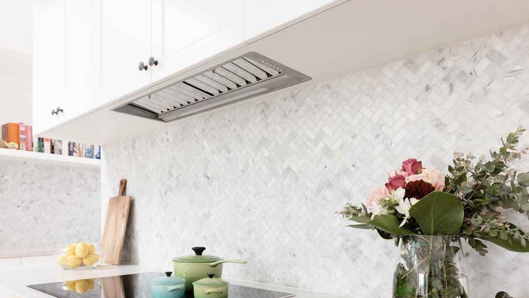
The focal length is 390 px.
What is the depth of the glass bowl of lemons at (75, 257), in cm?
184.0
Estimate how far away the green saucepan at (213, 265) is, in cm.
130.8
